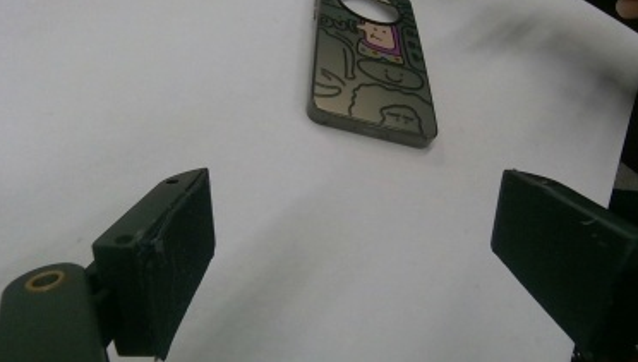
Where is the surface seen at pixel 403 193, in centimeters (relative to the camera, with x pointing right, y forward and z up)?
(4.6, 20.2, -0.7)

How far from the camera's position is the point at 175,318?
0.257ft

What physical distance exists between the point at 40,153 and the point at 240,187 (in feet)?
0.278

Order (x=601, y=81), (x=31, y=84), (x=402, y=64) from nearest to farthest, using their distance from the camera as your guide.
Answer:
(x=31, y=84) < (x=402, y=64) < (x=601, y=81)

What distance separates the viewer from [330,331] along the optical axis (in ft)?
0.485

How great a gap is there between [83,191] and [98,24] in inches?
4.44

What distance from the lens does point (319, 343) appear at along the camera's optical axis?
144 millimetres

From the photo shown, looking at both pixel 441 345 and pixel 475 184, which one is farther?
pixel 475 184

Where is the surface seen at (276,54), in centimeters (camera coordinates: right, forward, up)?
(-2.7, 23.8, 8.1)

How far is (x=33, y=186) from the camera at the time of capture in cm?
14.6

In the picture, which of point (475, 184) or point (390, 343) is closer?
point (390, 343)

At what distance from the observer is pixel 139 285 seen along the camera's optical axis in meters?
0.066

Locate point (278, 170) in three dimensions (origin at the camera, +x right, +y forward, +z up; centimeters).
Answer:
(-2.0, 18.6, 0.5)

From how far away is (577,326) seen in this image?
7.4 cm

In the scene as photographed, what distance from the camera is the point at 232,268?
0.495 ft

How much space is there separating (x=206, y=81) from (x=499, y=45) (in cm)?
26.6

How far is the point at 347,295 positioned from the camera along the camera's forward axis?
0.159 metres

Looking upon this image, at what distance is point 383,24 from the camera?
0.272m

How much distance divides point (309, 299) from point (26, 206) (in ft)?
0.381

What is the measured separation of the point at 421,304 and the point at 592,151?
20.9 centimetres

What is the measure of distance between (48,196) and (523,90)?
0.323 m

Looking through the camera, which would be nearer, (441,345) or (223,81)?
(441,345)

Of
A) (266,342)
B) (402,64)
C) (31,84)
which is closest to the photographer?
(266,342)
